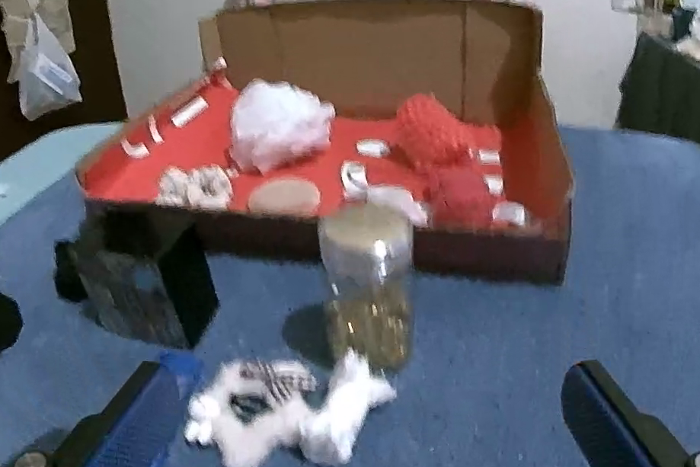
Where the dark red plush at pixel x=433, y=138 currently is, that's where the metal lid at pixel x=365, y=241 should go; what's the move in the camera's left/right, up/down and forward/back directions? Report lengths in cm. -> Right 5 cm, up 8 cm, forward 19 cm
Do you think the metal lid is narrow enough for the gripper fingers if they open to 7 cm? Reply YES or NO. -> YES
